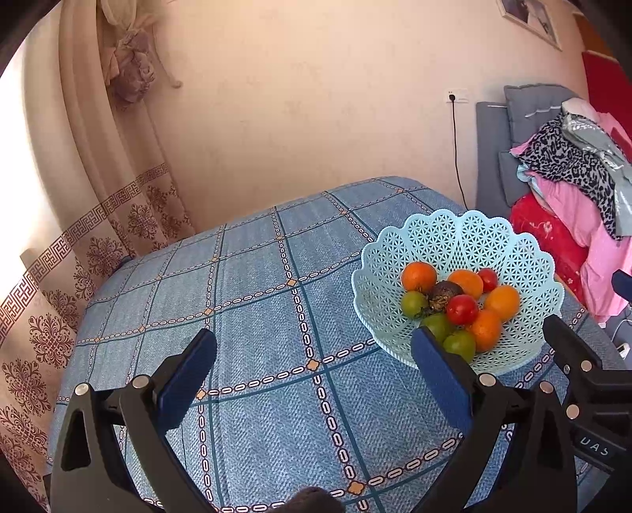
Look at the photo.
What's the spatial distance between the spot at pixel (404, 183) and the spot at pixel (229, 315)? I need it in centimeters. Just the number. 42.7
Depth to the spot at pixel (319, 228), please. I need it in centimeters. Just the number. 42.1
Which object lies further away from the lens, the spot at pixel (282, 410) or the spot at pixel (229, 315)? spot at pixel (229, 315)
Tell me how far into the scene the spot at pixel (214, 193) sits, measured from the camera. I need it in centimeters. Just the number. 107.7
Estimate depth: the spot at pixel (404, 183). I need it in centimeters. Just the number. 48.0
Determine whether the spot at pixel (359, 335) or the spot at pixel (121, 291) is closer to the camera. spot at pixel (359, 335)
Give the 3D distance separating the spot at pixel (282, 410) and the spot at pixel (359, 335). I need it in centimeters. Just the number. 10.8
